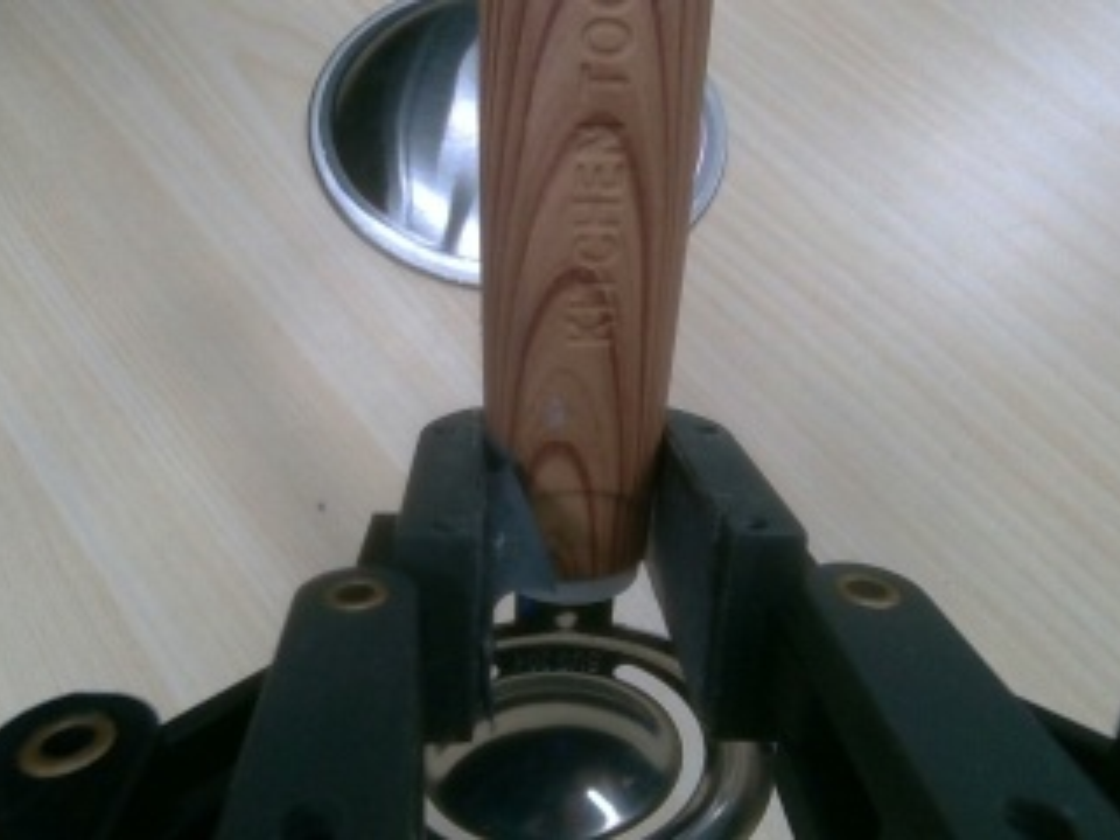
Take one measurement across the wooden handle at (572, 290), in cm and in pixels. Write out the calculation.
Actual size: about 2.2 cm
Edges: (484, 290), (680, 290)
Size in pixels = 680 - 484 = 196 px
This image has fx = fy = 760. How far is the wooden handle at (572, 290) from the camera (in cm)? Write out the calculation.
Depth = focal length * actual size / size in pixels = 760 * 2.2 / 196 = 8.5 cm
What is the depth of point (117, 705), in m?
0.061
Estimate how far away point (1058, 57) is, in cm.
29.8
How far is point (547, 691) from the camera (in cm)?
9.0
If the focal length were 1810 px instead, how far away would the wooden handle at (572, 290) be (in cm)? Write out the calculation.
Depth = focal length * actual size / size in pixels = 1810 * 2.2 / 196 = 20.3 cm
